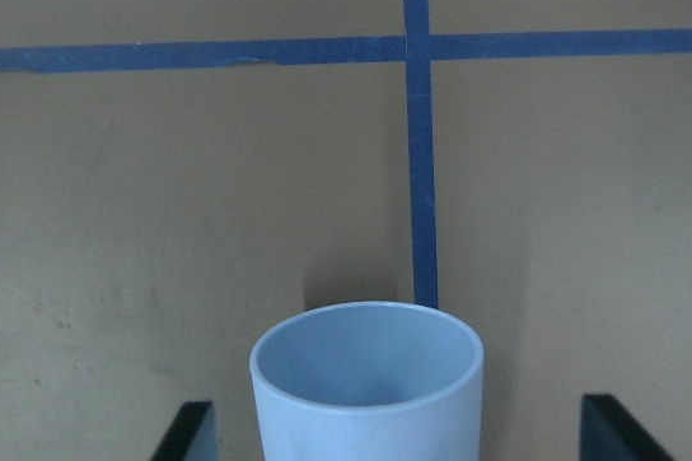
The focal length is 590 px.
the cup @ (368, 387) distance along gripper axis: 7 centimetres.
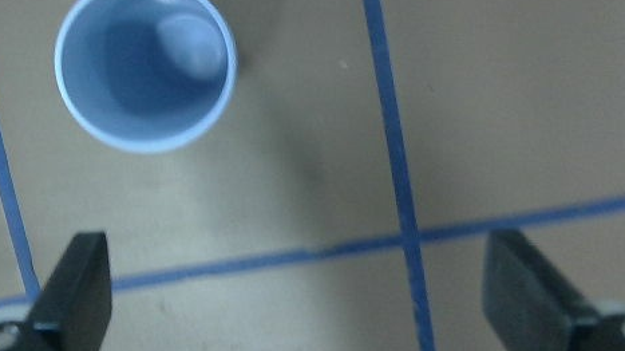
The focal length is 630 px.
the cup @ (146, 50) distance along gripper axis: 22 centimetres.
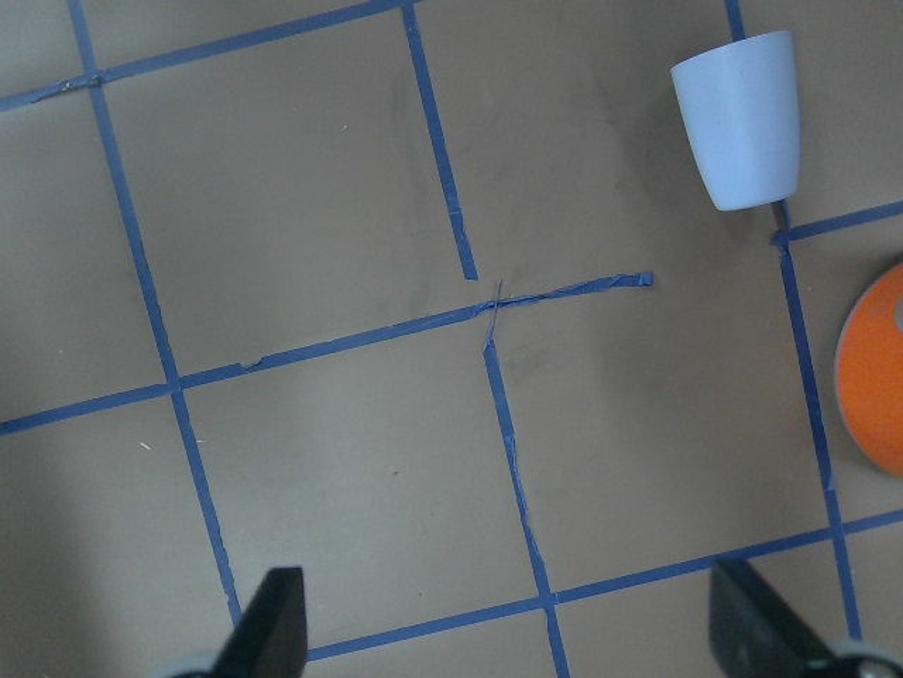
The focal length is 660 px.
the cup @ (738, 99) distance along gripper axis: 29 centimetres.
